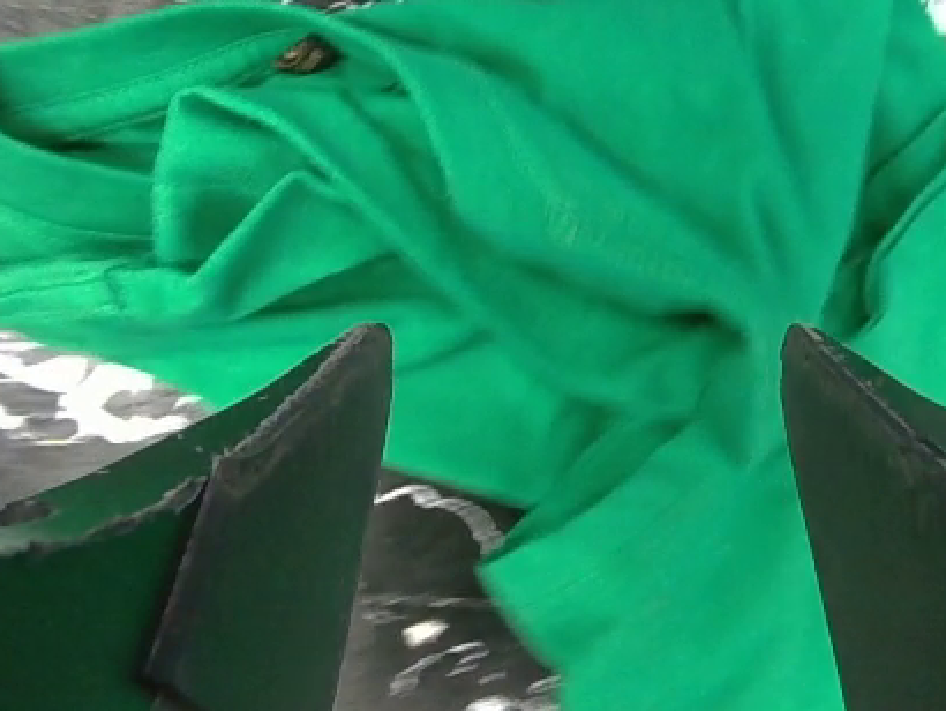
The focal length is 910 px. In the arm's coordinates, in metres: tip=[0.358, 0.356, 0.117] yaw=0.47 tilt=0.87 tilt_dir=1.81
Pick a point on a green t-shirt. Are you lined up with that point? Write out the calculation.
Green t-shirt: pixel (607, 245)
Where the gripper would land if lowered vertically: (525, 314)
Gap right in the image ≈ 0.014 m
Gap up in the image ≈ 0.016 m
Image right, in the arm's axes = (cos(yaw), sin(yaw)) = (cos(0.47), sin(0.47)) = (0.892, 0.453)
Image up, in the arm's axes = (-sin(yaw), cos(yaw)) = (-0.453, 0.892)
Move = gap right * image right + gap up * image up = 0.014 * (0.892, 0.453) + 0.016 * (-0.453, 0.892) = (0.005, 0.021) m
New position = tip + move = (0.358, 0.356) + (0.005, 0.021) = (0.363, 0.377) m
Length of the move = sqrt(0.005^2 + 0.021^2) = 0.022 m
Lined up (within 0.02 m)? 0.022 >= 0.02, so no
